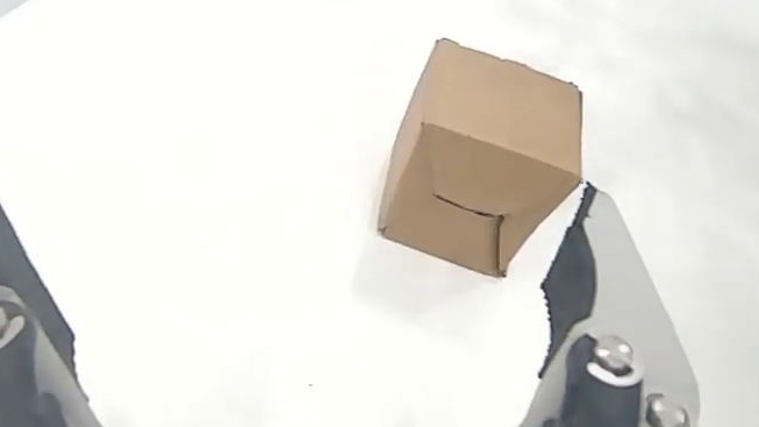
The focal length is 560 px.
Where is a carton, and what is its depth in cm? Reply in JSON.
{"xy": [487, 157], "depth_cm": 25.8}
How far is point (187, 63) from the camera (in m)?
0.376
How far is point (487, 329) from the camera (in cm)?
28.8
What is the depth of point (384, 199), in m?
0.325
